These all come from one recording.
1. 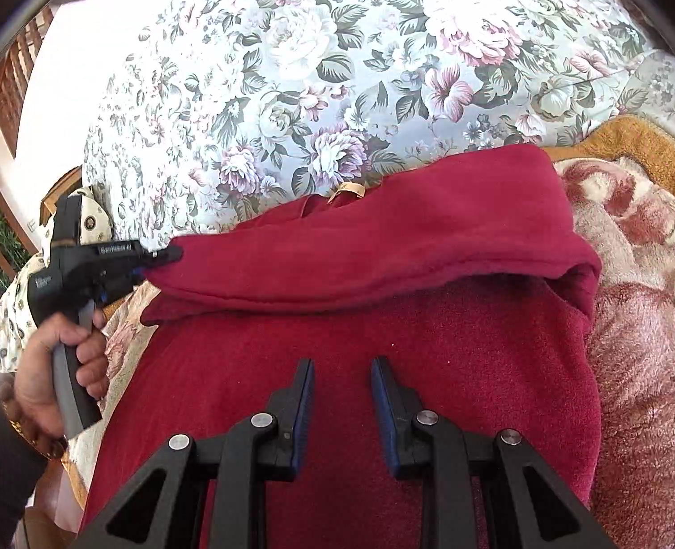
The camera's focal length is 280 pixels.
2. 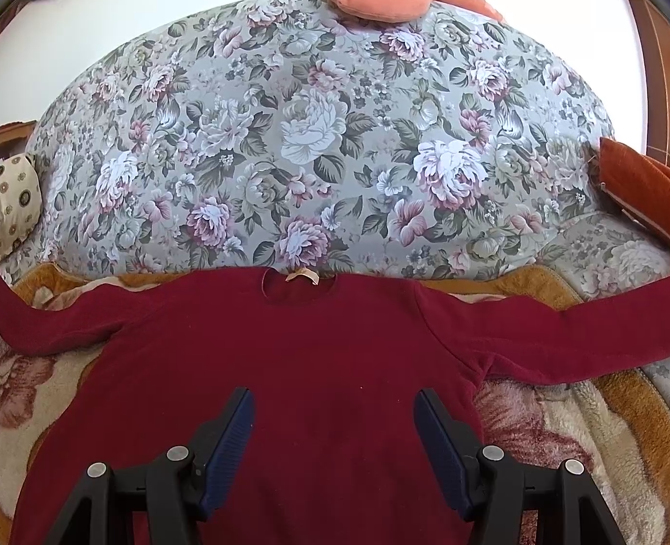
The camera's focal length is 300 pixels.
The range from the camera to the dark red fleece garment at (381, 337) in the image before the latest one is 13 cm.
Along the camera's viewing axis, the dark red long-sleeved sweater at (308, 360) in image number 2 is 24 cm out.
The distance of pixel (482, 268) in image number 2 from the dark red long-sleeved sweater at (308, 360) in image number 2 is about 32 cm.
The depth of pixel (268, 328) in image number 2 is 29 cm.
